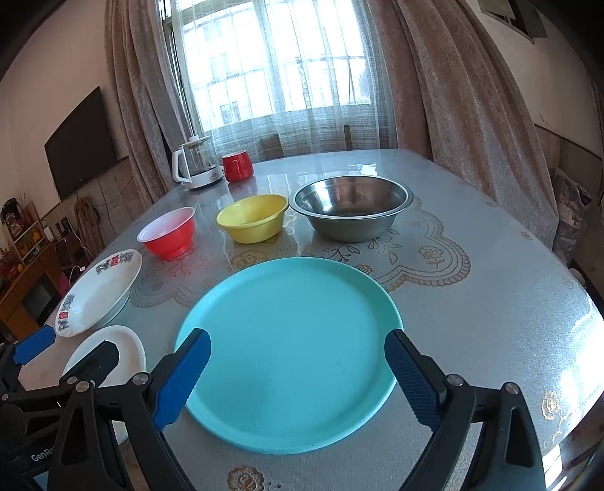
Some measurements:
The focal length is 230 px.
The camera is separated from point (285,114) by 974 millimetres.
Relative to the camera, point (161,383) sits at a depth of 65 millimetres.
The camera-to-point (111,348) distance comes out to 108 millimetres.
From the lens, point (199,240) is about 390 millimetres away.
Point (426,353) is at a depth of 160 millimetres.
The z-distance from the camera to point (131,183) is 1221 millimetres.
